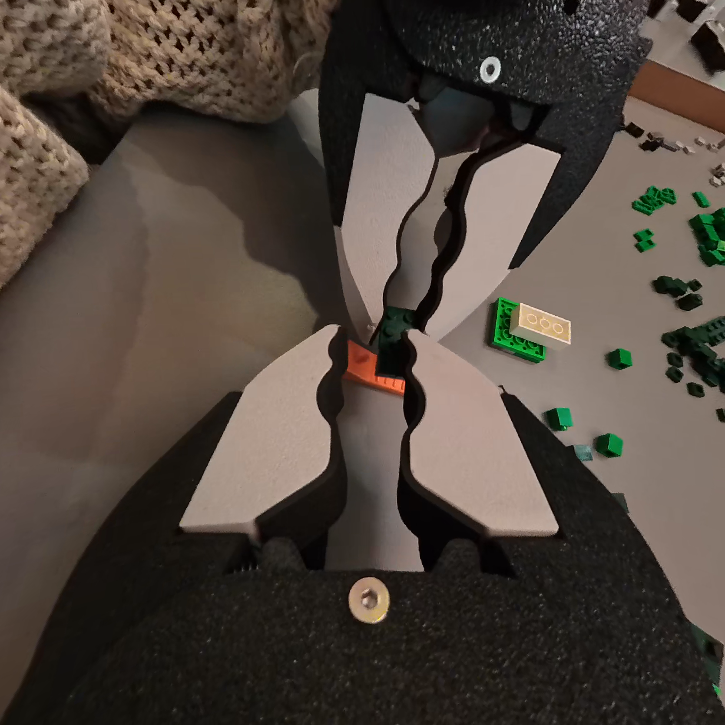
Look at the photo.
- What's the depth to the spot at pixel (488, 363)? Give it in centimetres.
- Roughly 19.6 cm.
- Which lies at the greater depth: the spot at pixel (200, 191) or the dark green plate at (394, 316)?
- My answer is the spot at pixel (200, 191).
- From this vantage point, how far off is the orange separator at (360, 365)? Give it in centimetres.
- Roughly 17.1 cm.
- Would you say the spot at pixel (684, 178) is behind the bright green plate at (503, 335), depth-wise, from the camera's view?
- yes
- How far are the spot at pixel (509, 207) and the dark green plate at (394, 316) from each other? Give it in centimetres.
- About 5.9 cm.
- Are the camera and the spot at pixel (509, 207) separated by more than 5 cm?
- yes
